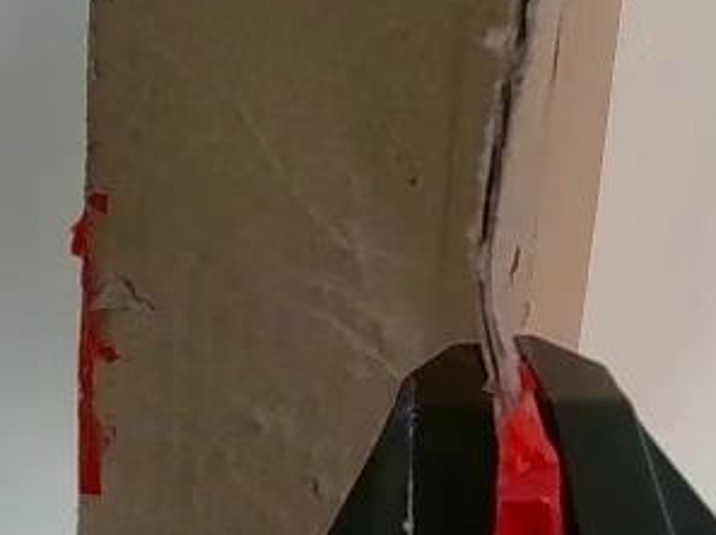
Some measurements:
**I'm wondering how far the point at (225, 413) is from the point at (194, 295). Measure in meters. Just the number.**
0.014

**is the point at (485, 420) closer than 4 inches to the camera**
yep

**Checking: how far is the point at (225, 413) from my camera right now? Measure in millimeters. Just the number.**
111

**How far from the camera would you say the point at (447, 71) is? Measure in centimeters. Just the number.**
9.9

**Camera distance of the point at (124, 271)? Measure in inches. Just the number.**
4.4

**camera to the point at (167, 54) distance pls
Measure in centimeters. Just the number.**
10.7

